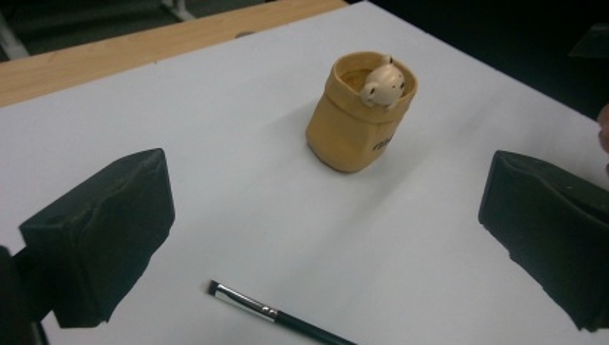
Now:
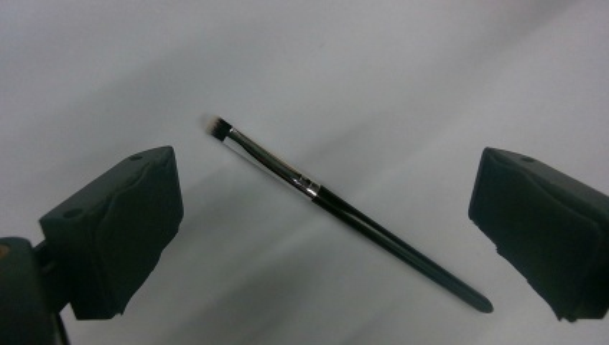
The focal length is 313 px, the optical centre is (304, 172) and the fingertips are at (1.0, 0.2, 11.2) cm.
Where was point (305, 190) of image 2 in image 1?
[268, 313]
